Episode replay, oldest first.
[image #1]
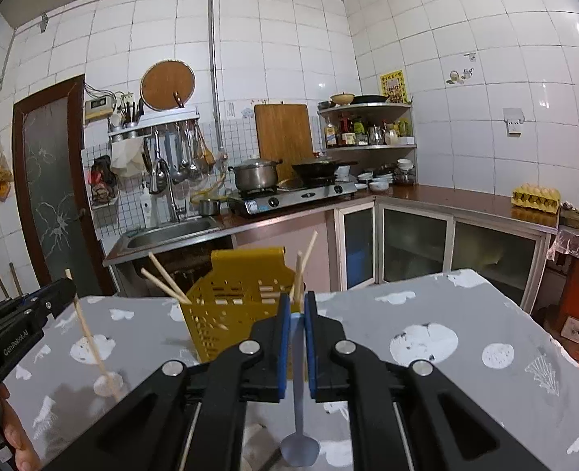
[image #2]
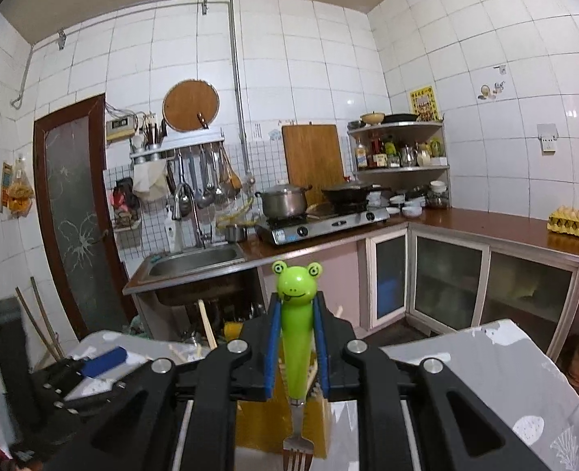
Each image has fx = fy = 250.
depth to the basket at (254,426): 0.23 m
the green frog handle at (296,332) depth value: 0.10 m
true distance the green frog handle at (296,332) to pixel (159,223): 1.55 m
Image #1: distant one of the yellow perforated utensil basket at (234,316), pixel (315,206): pixel (315,206)
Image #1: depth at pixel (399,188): 1.60 m
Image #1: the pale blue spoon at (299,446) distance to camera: 0.15 m
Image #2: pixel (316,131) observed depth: 1.67 m
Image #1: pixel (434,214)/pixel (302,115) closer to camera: pixel (434,214)
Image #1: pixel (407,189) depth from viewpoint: 1.59 m
